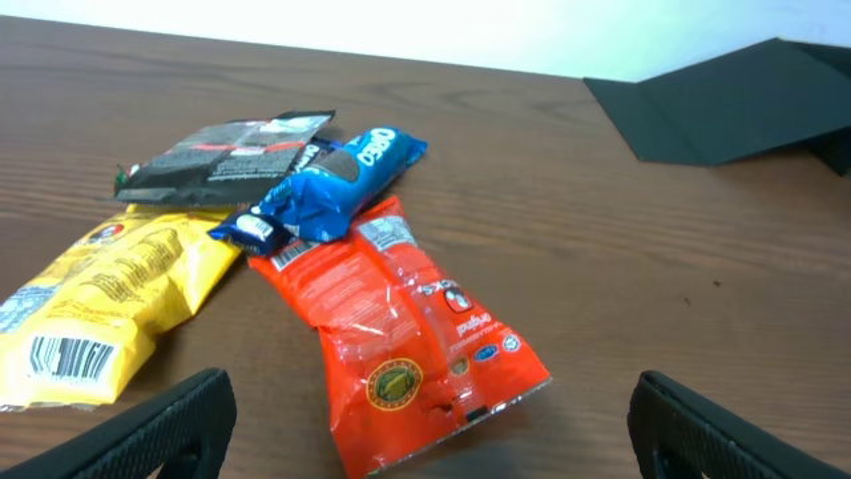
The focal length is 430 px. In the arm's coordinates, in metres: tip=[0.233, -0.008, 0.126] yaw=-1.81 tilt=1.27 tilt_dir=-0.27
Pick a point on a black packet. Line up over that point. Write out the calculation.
Black packet: at (229, 164)
Going straight down, the gripper lands: below the image
Offset right in the image ≈ -0.127 m
Offset up in the image ≈ 0.203 m
Image right, in the arm's axes = (cos(yaw), sin(yaw)) = (cos(-1.81), sin(-1.81)) = (-0.237, -0.972)
Image up, in the arm's axes = (-sin(yaw), cos(yaw)) = (0.972, -0.237)
Move = offset right × image right + offset up × image up = -0.127 × (-0.237, -0.972) + 0.203 × (0.972, -0.237) = (0.227, 0.075) m
New position = tip + move = (0.233, -0.008) + (0.227, 0.075) = (0.460, 0.067) m
Distance to move = √(0.227² + 0.075²) = 0.239 m
Lined up before moving (within 0.02 m)? 0.239 ≥ 0.02, so no
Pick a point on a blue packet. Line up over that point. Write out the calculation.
Blue packet: at (314, 204)
Going straight down, the gripper lands: below the image
Offset right in the image ≈ -0.058 m
Offset up in the image ≈ 0.152 m
Image right, in the arm's axes = (cos(yaw), sin(yaw)) = (cos(-1.81), sin(-1.81)) = (-0.237, -0.972)
Image up, in the arm's axes = (-sin(yaw), cos(yaw)) = (0.972, -0.237)
Move = offset right × image right + offset up × image up = -0.058 × (-0.237, -0.972) + 0.152 × (0.972, -0.237) = (0.161, 0.020) m
New position = tip + move = (0.233, -0.008) + (0.161, 0.020) = (0.394, 0.012) m
Distance to move = √(0.161² + 0.020²) = 0.162 m
Lined up before moving (within 0.02 m)? 0.162 ≥ 0.02, so no
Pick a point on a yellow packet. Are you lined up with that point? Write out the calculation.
Yellow packet: at (125, 285)
Going straight down, the gripper lands: below the image
Offset right in the image ≈ -0.141 m
Offset up in the image ≈ 0.094 m
Image right, in the arm's axes = (cos(yaw), sin(yaw)) = (cos(-1.81), sin(-1.81)) = (-0.237, -0.972)
Image up, in the arm's axes = (-sin(yaw), cos(yaw)) = (0.972, -0.237)
Move = offset right × image right + offset up × image up = -0.141 × (-0.237, -0.972) + 0.094 × (0.972, -0.237) = (0.125, 0.115) m
New position = tip + move = (0.233, -0.008) + (0.125, 0.115) = (0.358, 0.107) m
Distance to move = √(0.125² + 0.115²) = 0.170 m
Lined up (within 0.02 m)? 0.170 ≥ 0.02, so no
